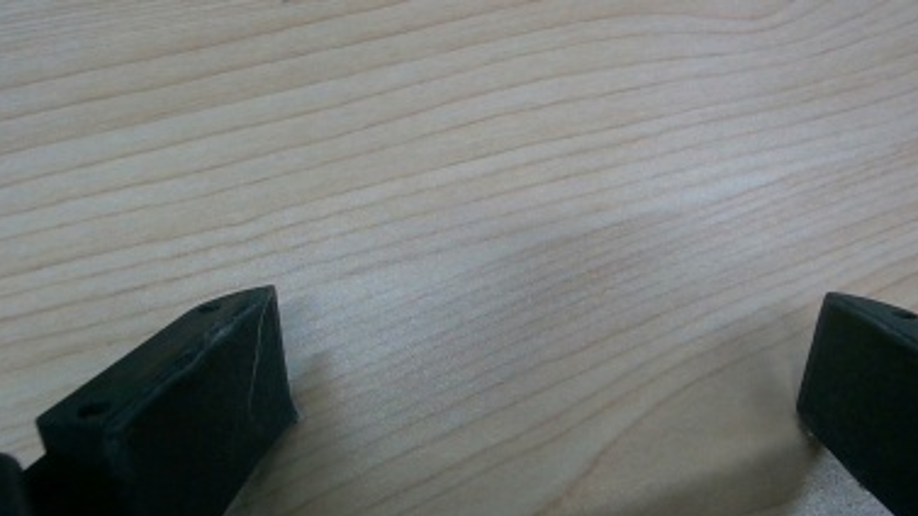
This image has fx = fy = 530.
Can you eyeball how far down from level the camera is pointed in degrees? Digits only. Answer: 64
